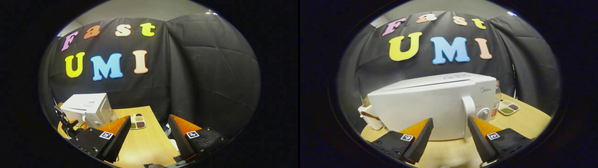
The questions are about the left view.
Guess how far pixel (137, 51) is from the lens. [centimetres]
72.4 centimetres
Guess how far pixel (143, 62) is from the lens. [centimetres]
77.5 centimetres
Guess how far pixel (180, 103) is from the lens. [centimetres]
69.6 centimetres
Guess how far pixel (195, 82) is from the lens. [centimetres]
56.0 centimetres
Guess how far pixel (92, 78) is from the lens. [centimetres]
63.1 centimetres
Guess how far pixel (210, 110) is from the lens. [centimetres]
45.4 centimetres
